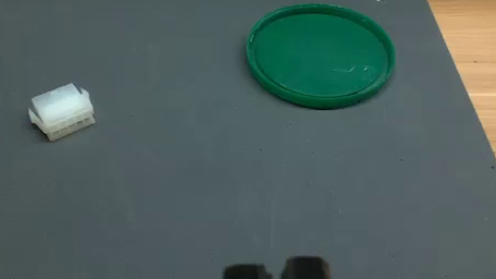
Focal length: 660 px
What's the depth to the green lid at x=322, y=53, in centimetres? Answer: 39.1 centimetres
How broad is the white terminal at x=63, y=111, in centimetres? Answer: 2.9 centimetres
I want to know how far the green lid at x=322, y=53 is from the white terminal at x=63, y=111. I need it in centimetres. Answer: 15.1 centimetres
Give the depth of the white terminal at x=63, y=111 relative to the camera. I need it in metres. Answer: 0.335 metres
